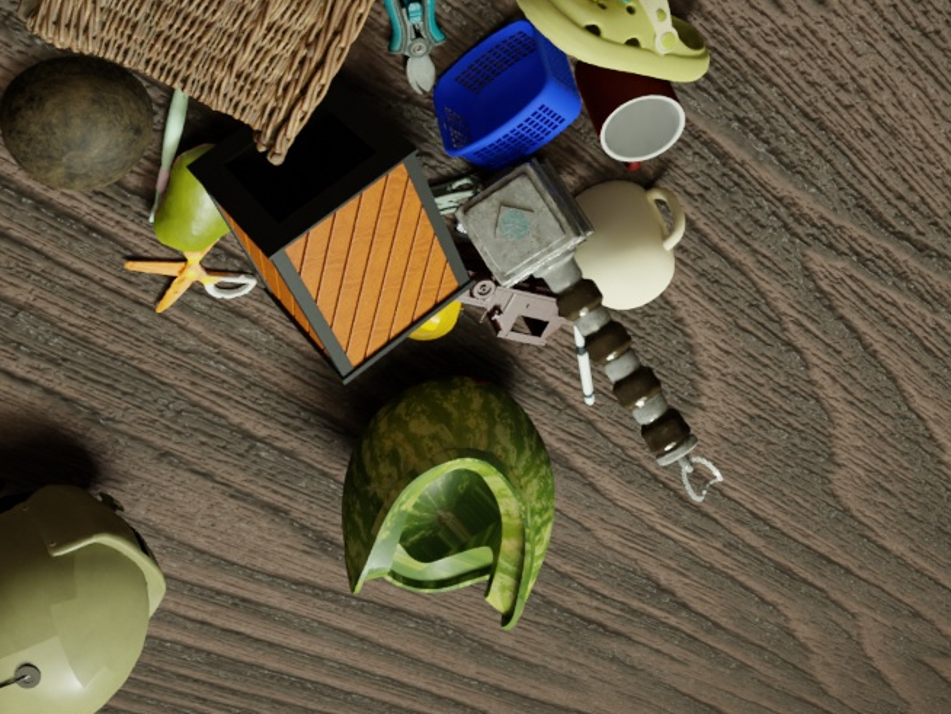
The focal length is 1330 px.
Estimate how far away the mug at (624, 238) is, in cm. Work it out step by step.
Endpoints: (630, 181), (630, 310)
True size ≈ 12.2 cm
Size in the image = 310 − 181 = 129 px
Distance = focal length × true size ÷ size in the image = 1330 × 12.2 ÷ 129 = 125.8 cm
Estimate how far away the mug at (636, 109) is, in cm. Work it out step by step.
Endpoints: (587, 114), (685, 115)
True size ≈ 8.4 cm
Size in the image = √((685 − 587)² + (115 − 114)²) = 98 px
Distance = focal length × true size ÷ size in the image = 1330 × 8.4 ÷ 98 = 114.0 cm
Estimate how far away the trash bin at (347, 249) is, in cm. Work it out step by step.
Endpoints: (234, 133), (378, 360)
True size ≈ 22.1 cm
Size in the image = √((378 − 234)² + (360 − 133)²) = 269 px
Distance = focal length × true size ÷ size in the image = 1330 × 22.1 ÷ 269 = 109.3 cm
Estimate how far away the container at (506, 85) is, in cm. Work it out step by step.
Endpoints: (442, 142), (568, 59)
True size ≈ 12.5 cm
Size in the image = √((568 − 442)² + (142 − 59)²) = 151 px
Distance = focal length × true size ÷ size in the image = 1330 × 12.5 ÷ 151 = 110.1 cm
